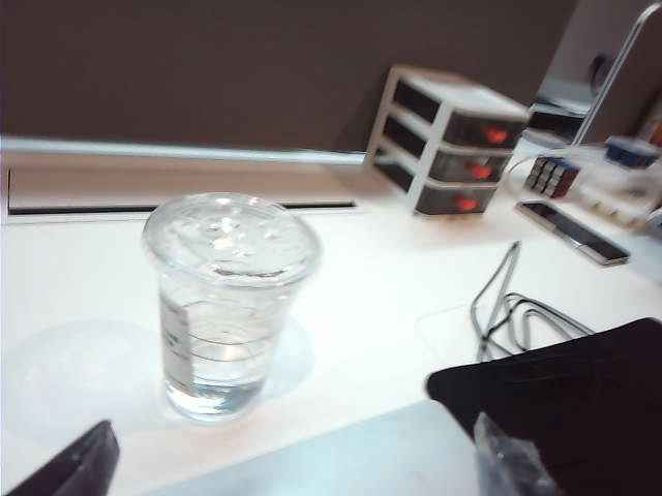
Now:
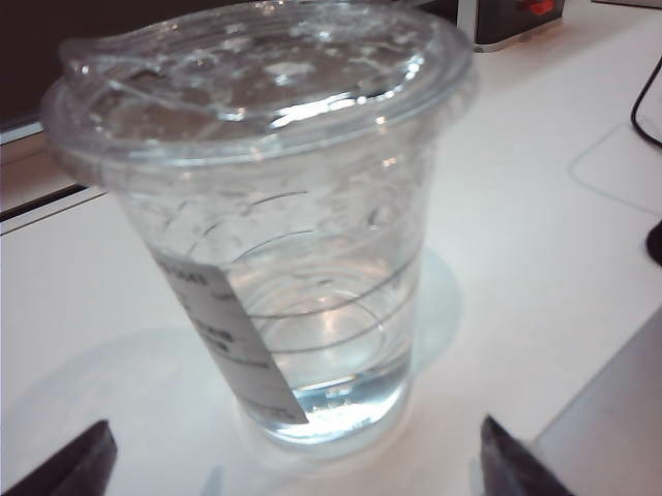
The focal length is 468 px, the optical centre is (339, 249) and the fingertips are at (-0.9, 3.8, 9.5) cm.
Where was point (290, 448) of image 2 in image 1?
[180, 411]
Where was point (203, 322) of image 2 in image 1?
[167, 329]
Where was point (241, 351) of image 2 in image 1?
[178, 348]
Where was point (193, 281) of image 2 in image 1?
[173, 312]
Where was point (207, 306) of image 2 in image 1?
[173, 323]
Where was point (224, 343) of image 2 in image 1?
[173, 342]
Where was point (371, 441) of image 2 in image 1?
[225, 421]
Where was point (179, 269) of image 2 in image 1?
[170, 305]
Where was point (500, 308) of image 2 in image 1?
[327, 379]
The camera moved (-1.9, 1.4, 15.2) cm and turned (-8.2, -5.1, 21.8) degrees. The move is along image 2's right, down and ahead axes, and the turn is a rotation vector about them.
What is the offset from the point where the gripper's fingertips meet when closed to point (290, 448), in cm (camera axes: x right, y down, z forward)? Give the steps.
Same point in image 1: (180, 411)
Lens distortion: small
Without the rotation = (180, 411) rotated by (8.2, 5.1, -21.8) degrees = (284, 374)
Disparity in y = 374 − 448 = -74 px
Pixels from centre = 374 − 249 = 125 px
Depth = (focal length × move down − pixels from centre × move ahead) ÷ disparity = (468 × 1.4 − 125 × 15.2) ÷ (-74) = (655.2 − 1900) ÷ (-74) = -1244.8 ÷ (-74) = 16.8 cm
Right of the camera = (x − centre x) × depth ÷ focal length = (290 − 339) × 16.8 ÷ 468 = -1.8 cm
Down from the camera = (y − centre y) × depth ÷ focal length = (448 − 249) × 16.8 ÷ 468 = 7.1 cm
From the fingertips = (right, down, depth) − fingertips = (-1.8, 7.1, 16.8) − (-0.9, 3.8, 9.5) = (-0.9, 3.3, 7.3) cm
Is that point where the fingertips would close? no
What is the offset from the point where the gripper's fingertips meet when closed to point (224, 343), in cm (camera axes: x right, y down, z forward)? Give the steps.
Same point in image 1: (173, 342)
Lens distortion: small, but the point shifts too little to triangulate reliably
Estimated depth ≈ 11.4 cm
Right of the camera = (x − centre x) × depth ÷ focal length = (224 − 339) × 11.4 ÷ 468 = -2.8 cm
Down from the camera = (y − centre y) × depth ÷ focal length = (343 − 249) × 11.4 ÷ 468 = 2.3 cm
From the fingertips = (right, down, depth) − fingertips = (-2.8, 2.3, 11.4) − (-0.9, 3.8, 9.5) = (-1.9, -1.5, 1.9) cm
Is that point where the fingertips would close? no
